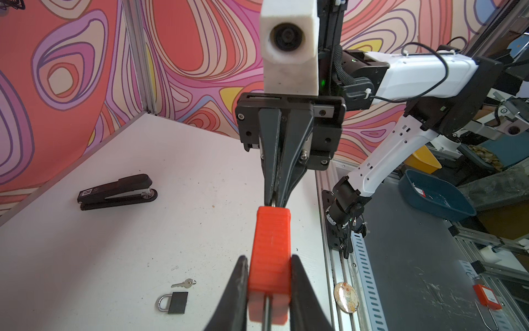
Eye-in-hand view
Does a 4 centimetres opening suffice to grasp the black stapler across its width? Yes or no? no
Farther one, the silver key or the black stapler? I'd go with the black stapler.
Report the point-to-point distance between the black stapler located at (129, 191) and the silver key located at (188, 283). Measure in centimeters. Roughly is fine. It's about 27 centimetres.
